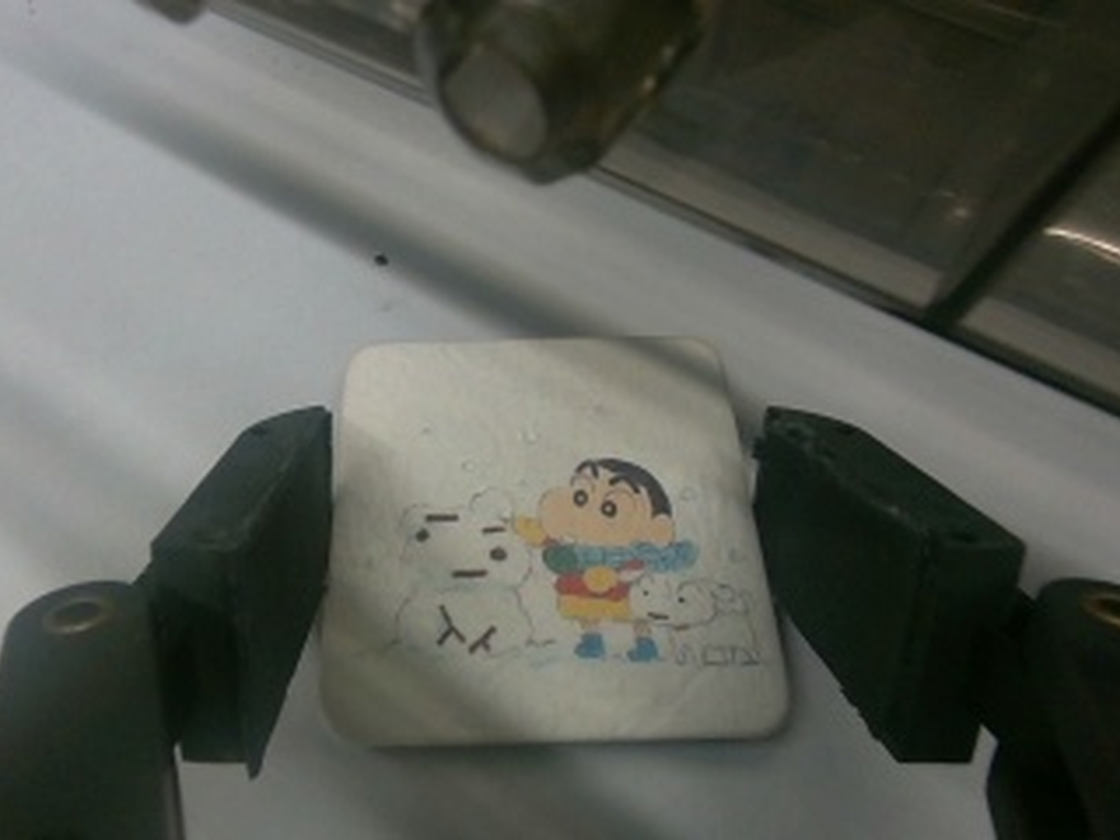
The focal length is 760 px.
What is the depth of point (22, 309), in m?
0.13
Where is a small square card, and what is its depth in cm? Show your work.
Position in the image: (551, 614)
Opposite edges: (334, 545), (754, 536)
Size in pixels = sqrt((754 - 334)**2 + (545 - 536)**2) = 420 px
Physical size ~ 4.8 cm
Distance = focal length * physical size / size in pixels = 760 * 4.8 / 420 = 8.7 cm
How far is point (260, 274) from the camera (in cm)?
13.2
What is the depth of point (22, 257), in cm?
13.5
